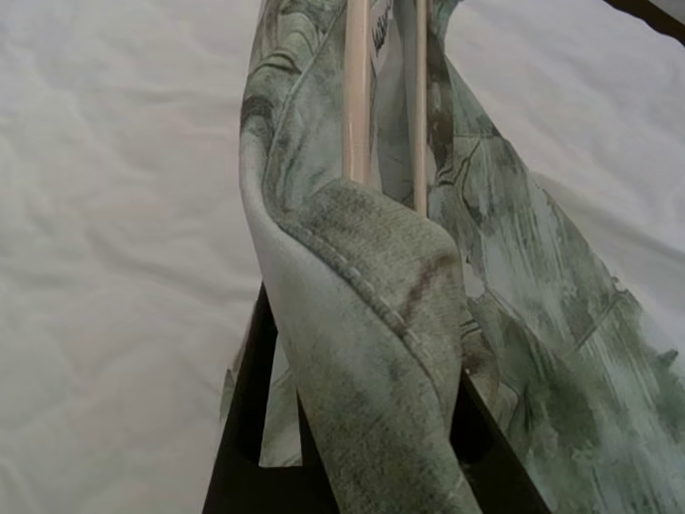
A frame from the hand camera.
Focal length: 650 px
depth reading for the surface at (17,261) - 43 cm
front-most of the surface at (47,147), the surface at (86,490) - The surface at (86,490)
the surface at (167,428) or the surface at (495,32) farther away - The surface at (495,32)
3D distance between the surface at (167,428) and the surface at (495,32) - 41 cm
distance from camera to the surface at (145,365) - 38 cm
d(the surface at (95,418), the surface at (47,147)) - 24 cm
